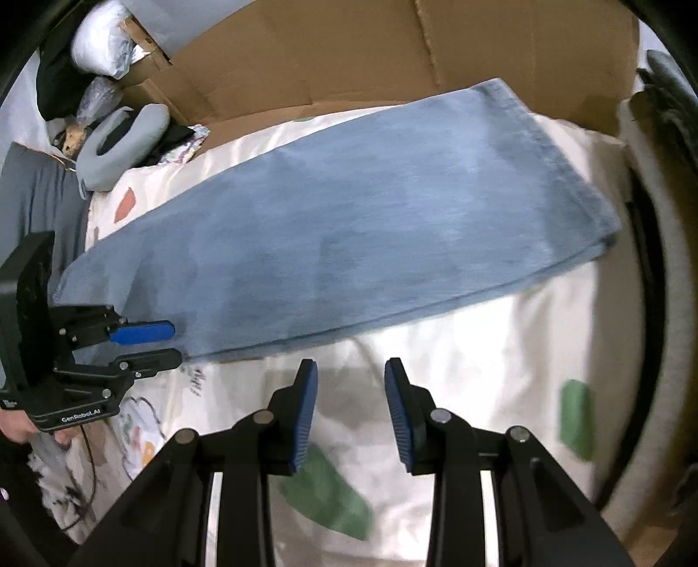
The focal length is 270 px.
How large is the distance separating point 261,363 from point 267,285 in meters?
0.064

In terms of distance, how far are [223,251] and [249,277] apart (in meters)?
0.052

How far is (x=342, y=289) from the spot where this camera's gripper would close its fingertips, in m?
0.075

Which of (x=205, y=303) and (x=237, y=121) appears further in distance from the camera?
(x=237, y=121)

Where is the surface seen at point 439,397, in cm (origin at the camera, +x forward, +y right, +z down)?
(16.0, 5.9, 6.7)

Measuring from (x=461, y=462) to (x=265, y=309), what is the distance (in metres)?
0.182

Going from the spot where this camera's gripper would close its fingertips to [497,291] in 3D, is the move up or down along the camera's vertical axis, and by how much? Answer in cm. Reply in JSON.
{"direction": "up", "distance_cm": 3.9}

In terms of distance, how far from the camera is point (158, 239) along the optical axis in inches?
11.76

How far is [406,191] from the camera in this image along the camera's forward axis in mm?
201

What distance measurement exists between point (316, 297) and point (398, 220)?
0.085m

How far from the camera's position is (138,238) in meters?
0.321

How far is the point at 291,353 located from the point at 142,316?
0.233 metres

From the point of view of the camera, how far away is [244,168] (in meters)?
0.280

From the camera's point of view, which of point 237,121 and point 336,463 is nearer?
point 336,463

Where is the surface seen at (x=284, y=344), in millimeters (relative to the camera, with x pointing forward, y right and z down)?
(196, -49, 37)

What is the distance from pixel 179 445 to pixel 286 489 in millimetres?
144

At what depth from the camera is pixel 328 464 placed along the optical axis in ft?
0.532

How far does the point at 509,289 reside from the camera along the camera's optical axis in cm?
16.3

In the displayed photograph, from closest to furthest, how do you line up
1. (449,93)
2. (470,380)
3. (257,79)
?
(470,380)
(449,93)
(257,79)

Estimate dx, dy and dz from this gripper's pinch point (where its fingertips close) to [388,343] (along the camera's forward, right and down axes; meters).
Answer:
(0.053, 0.026, -0.003)

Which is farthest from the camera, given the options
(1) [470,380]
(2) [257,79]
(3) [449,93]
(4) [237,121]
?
(4) [237,121]

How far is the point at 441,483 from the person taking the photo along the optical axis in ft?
0.169

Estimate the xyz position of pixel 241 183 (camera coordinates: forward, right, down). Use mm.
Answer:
(271, -124, -128)

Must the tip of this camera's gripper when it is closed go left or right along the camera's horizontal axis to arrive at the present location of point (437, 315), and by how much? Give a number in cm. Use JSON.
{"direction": "right", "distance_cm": 6.0}

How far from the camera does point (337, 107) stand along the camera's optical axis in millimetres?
335

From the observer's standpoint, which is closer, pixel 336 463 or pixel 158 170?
pixel 336 463

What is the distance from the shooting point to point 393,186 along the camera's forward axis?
20.6cm
